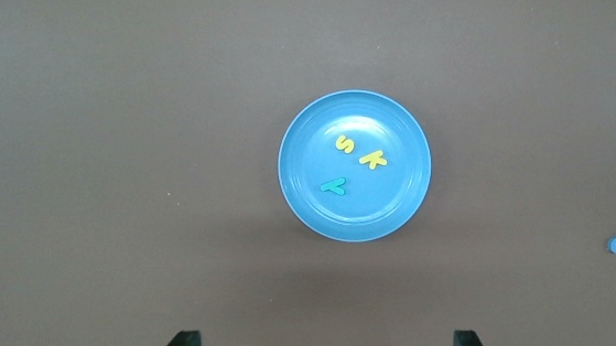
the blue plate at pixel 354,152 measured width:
19.6 cm
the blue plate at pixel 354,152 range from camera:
56.8 cm
